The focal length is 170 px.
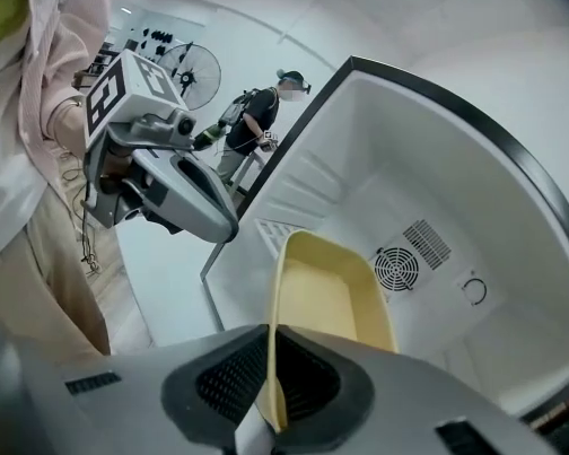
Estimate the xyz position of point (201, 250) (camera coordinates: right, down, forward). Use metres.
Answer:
(-0.218, 0.057, 0.415)

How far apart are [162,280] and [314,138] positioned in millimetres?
381

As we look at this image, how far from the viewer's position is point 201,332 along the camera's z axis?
0.914ft

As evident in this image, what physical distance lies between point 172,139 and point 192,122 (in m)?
0.028

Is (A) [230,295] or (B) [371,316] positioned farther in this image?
(A) [230,295]

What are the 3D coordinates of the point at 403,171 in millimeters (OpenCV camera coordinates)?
(225, -110, 284)

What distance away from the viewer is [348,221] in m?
0.365

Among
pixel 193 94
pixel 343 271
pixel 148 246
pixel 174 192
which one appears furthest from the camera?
pixel 193 94

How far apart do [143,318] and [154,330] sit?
2.9 cm

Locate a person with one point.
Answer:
(253, 111)

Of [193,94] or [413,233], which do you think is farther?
[193,94]

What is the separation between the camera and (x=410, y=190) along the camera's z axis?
0.943 ft

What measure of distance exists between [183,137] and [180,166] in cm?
3.6

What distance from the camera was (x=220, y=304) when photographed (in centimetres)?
30.4

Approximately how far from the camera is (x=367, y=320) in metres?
0.149

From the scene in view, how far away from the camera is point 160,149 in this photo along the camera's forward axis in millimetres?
126

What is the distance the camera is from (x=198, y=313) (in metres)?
0.302

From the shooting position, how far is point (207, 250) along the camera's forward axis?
0.426 meters
